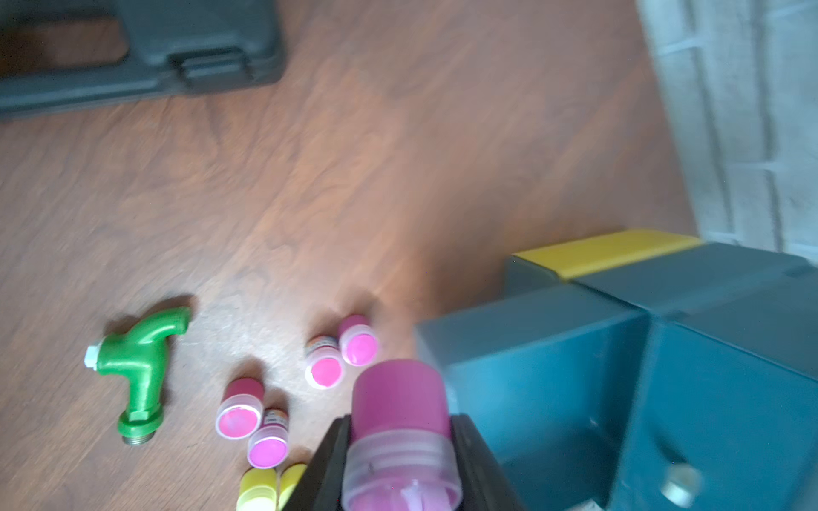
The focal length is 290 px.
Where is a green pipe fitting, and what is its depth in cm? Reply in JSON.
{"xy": [132, 355], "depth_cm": 21.0}
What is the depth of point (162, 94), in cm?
16.4
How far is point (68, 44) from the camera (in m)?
0.170
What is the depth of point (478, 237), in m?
0.309
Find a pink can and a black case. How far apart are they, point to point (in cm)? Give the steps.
Pink can: pixel (401, 474), depth ≈ 6.4 cm
Black case: pixel (200, 45), depth ≈ 14.4 cm
Difference in the image plane ≈ 17.8 cm
Depth difference = 14.4 − 6.4 = 8.0 cm
Total distance = √(difference in the image plane² + depth difference²) = √(17.8² + 8.0²) = 19.5 cm
